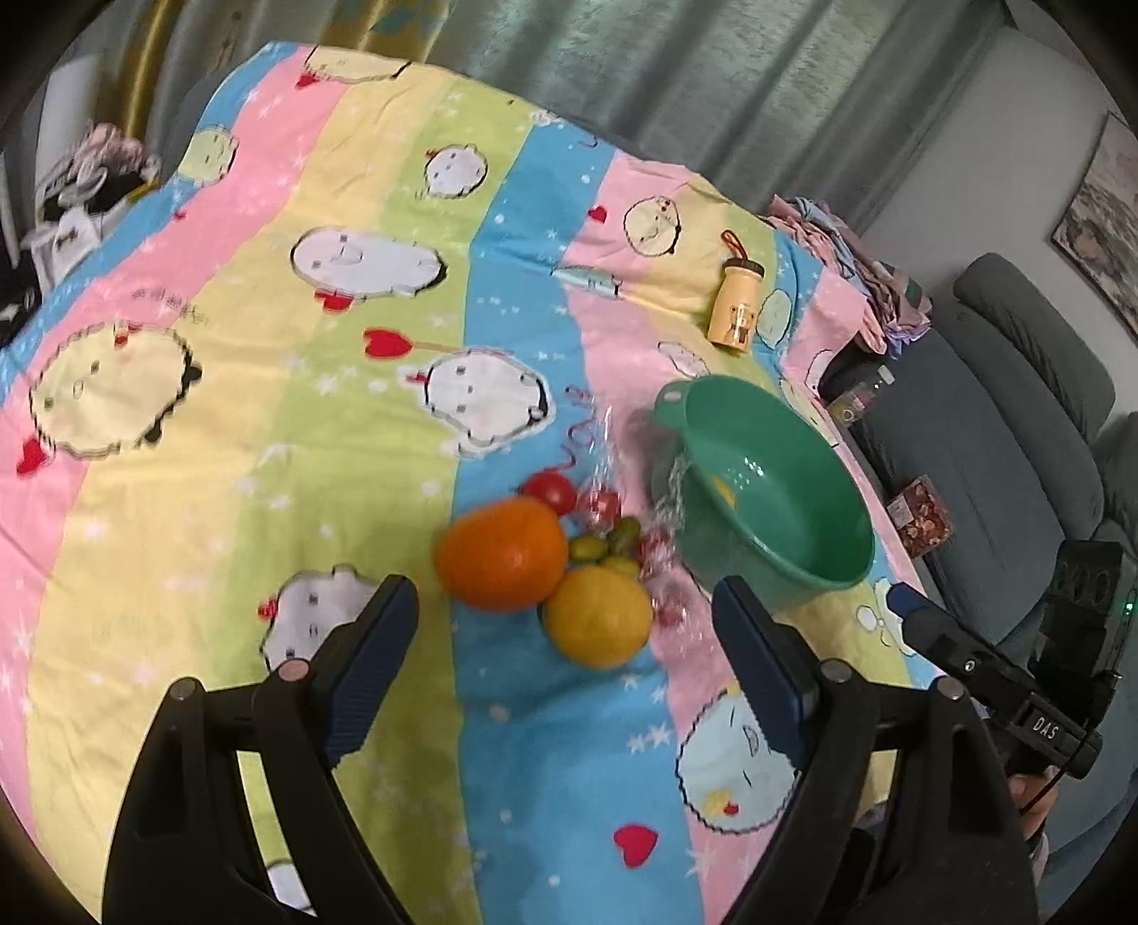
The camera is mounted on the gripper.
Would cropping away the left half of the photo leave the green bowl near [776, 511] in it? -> yes
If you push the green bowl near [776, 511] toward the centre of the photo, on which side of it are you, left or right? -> right
